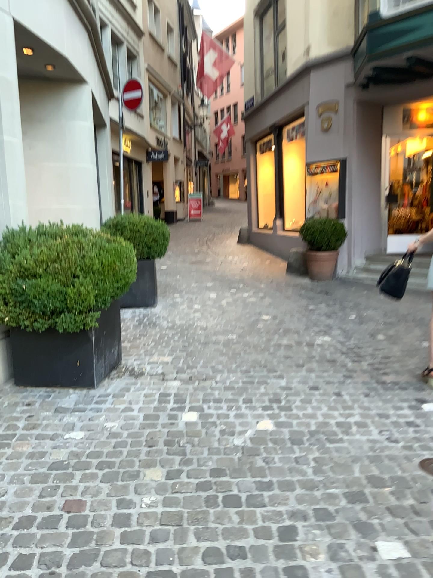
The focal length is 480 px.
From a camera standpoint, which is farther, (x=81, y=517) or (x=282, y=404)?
(x=282, y=404)

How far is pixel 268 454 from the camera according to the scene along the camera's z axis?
2.49 metres

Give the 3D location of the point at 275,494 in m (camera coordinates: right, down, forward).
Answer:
(0.27, 0.95, 2.15)

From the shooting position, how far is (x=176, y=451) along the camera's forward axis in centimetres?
251

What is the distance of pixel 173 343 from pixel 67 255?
1.60m

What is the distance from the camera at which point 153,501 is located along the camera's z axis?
2090 millimetres

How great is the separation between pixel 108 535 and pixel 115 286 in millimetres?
1757

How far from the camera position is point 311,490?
217cm

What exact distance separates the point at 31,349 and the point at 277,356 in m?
1.95

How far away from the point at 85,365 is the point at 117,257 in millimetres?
785

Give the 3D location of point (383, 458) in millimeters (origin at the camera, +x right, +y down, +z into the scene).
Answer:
(856, 895, 2441)

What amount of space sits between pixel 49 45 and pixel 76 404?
3.24 metres

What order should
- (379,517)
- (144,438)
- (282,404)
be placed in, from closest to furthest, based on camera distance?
(379,517)
(144,438)
(282,404)

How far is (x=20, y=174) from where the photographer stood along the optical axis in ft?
12.1

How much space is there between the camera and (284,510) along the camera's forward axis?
2031 millimetres

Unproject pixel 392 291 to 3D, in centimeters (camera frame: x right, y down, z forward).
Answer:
(126, 6, 340)

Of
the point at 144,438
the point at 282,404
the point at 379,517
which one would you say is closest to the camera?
the point at 379,517

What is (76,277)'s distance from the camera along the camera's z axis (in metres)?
3.14

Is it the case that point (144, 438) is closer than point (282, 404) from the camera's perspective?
Yes

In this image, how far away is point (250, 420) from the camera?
2867 mm

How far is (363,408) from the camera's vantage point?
3.04 metres

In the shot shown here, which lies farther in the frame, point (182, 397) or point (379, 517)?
point (182, 397)

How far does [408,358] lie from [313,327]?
113 cm
